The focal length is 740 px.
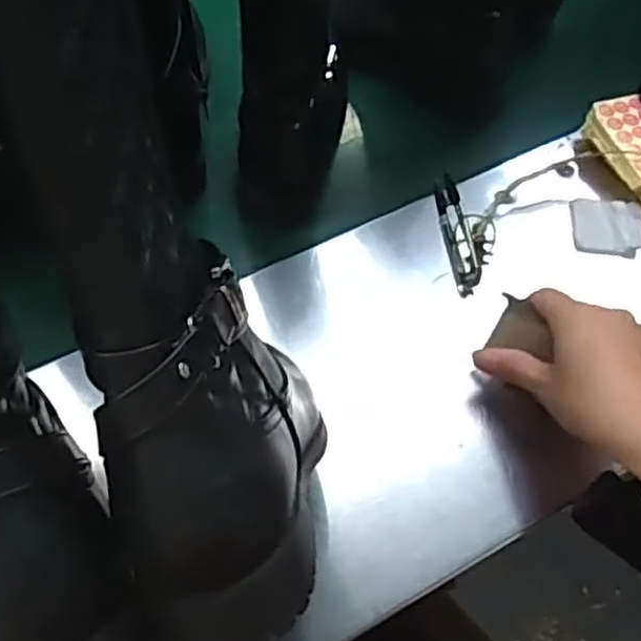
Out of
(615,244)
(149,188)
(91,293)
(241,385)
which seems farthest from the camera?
(615,244)

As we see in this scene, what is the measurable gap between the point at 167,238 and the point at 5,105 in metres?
0.077

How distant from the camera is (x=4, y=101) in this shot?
20.5 centimetres

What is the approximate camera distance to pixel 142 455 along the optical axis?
24.0cm

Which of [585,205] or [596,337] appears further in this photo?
[585,205]

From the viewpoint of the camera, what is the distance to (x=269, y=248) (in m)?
0.611

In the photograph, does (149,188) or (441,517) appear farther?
(441,517)

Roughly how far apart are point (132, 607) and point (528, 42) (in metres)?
0.584

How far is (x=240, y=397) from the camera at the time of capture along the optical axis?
0.918 feet

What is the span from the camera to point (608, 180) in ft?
1.904

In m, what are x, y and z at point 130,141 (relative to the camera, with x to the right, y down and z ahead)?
(-0.065, -0.061, 0.249)

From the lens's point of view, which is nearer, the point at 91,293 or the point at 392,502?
the point at 91,293

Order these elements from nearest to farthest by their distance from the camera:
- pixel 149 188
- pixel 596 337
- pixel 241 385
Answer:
pixel 149 188, pixel 241 385, pixel 596 337

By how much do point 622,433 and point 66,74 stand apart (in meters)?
0.308

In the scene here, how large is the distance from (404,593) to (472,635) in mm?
218

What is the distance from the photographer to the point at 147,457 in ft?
0.791

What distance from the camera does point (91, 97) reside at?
0.737 feet

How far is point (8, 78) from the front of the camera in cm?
20.1

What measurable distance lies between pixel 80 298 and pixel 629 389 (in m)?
0.285

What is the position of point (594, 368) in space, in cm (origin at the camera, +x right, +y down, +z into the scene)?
(14.6, 2.6, 40.0)

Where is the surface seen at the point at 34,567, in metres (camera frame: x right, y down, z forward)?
(-0.092, 0.080, 0.235)

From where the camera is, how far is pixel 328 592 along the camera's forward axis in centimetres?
41.5
